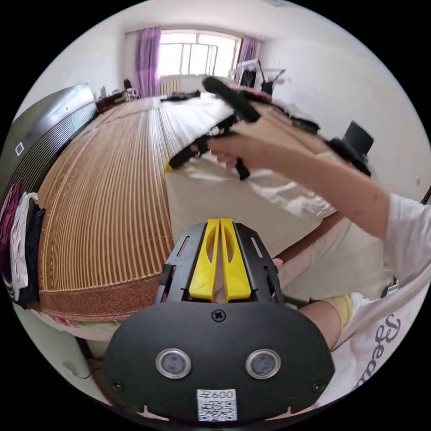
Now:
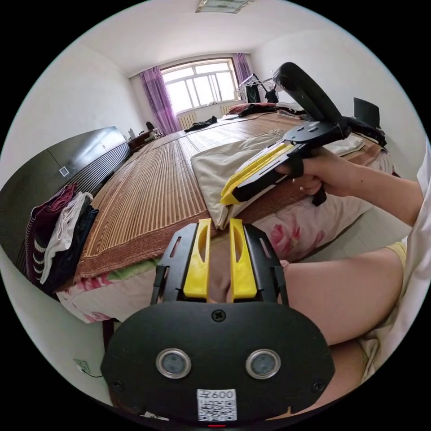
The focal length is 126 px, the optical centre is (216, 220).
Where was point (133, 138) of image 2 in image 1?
[103, 98]
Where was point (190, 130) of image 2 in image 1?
[167, 100]
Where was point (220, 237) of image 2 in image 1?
hidden
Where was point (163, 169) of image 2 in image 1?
[115, 161]
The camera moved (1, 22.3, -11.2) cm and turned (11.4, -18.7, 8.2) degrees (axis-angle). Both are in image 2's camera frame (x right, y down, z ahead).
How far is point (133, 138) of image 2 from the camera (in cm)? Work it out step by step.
Same point in image 1: (103, 98)
Lens distortion: too large to triangulate
Depth by eye ≈ 265.3 cm
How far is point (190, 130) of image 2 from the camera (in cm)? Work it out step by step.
Same point in image 1: (167, 100)
Lens distortion: too large to triangulate
Depth by eye ≈ 174.5 cm
